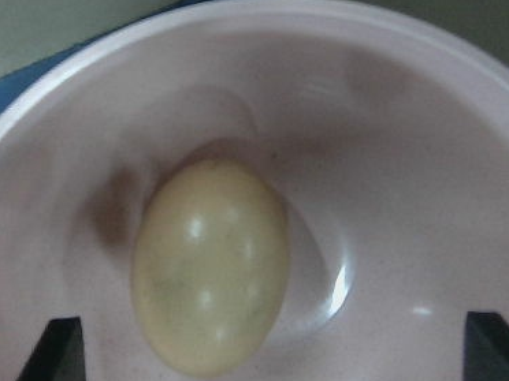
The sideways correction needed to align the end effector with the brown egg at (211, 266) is 15 millimetres to the left.
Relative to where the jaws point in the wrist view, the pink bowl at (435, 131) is 49 millimetres up.
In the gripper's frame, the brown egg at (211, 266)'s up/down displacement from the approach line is 16 millimetres up.
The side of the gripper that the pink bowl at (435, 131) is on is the right.
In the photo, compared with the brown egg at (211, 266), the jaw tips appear lower.
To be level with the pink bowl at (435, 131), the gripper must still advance 17 millimetres.
